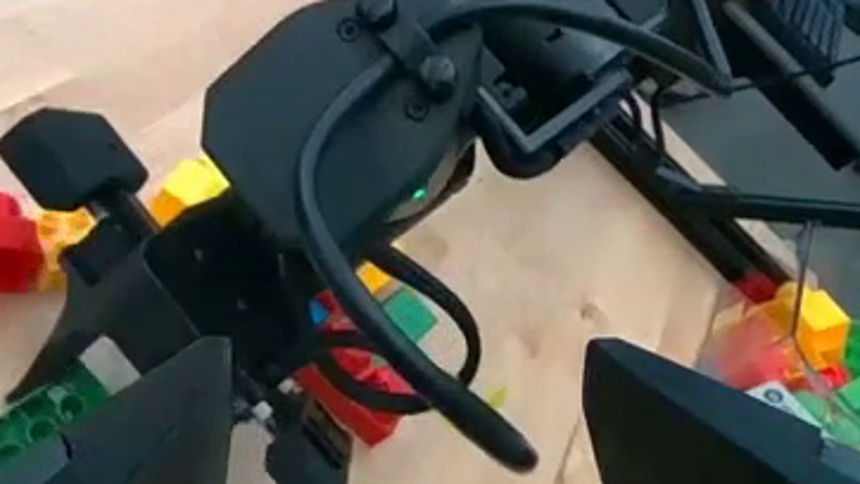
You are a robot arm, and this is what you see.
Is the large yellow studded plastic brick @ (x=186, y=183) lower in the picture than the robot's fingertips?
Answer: no
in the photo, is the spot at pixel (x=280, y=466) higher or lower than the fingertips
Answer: lower
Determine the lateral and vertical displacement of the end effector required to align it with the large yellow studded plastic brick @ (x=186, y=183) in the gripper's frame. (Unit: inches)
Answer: 3.6 inches left, 1.9 inches down
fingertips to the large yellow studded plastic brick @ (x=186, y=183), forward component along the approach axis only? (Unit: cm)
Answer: 29.5 centimeters
